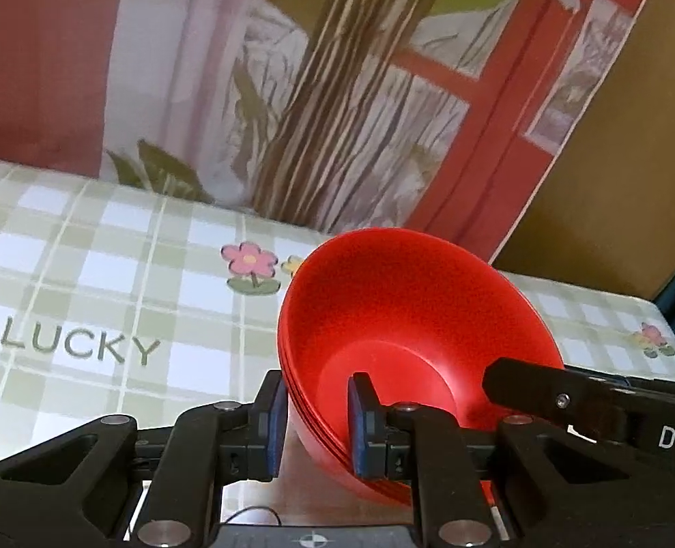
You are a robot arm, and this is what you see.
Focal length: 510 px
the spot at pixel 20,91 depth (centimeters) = 34.0
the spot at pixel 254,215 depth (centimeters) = 47.4
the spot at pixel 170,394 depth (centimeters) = 26.8
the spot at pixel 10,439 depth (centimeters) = 20.7
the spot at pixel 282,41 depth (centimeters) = 35.0
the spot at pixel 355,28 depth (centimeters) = 34.7
